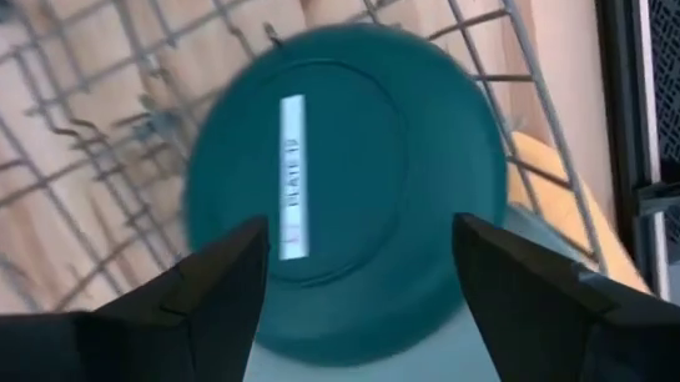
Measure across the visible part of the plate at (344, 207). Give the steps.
Actual size ≈ 16.9 cm
Edges: (255, 60), (446, 320)
Size in pixels = √((446 − 255)² + (320 − 60)²) = 323 px
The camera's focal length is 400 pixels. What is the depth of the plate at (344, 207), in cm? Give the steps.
Distance = focal length × actual size ÷ size in pixels = 400 × 16.9 ÷ 323 = 20.9 cm
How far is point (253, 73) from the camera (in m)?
0.24
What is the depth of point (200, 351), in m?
0.06
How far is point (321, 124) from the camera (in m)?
0.21
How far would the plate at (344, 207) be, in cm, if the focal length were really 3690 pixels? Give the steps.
Distance = focal length × actual size ÷ size in pixels = 3690 × 16.9 ÷ 323 = 193.1 cm
